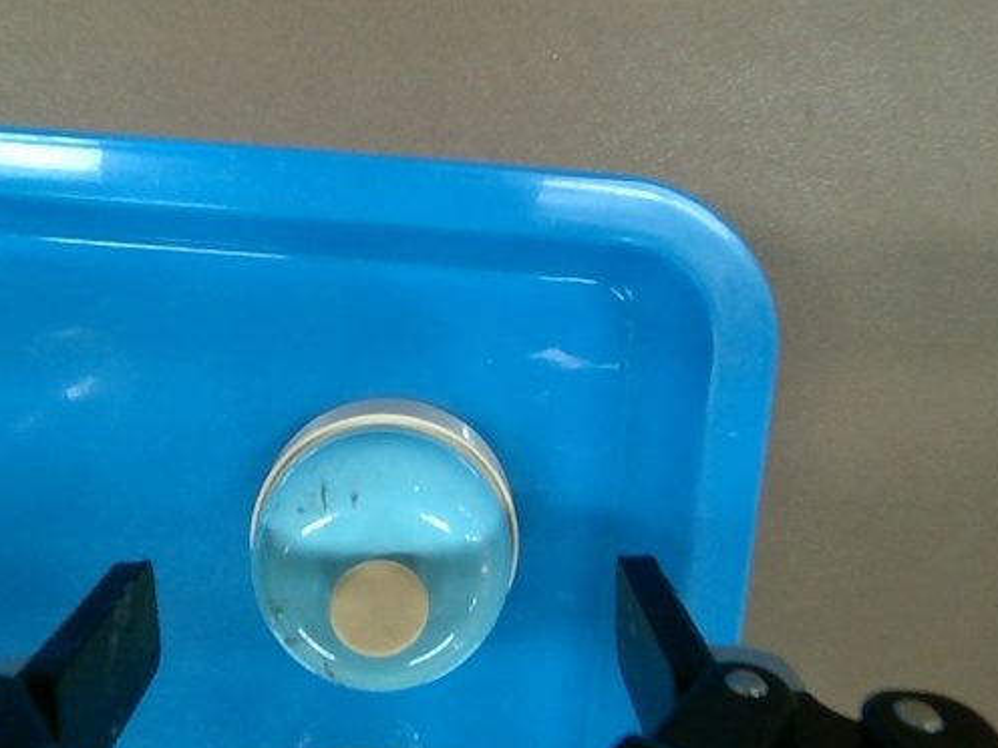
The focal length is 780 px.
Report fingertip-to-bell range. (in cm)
0.5cm.

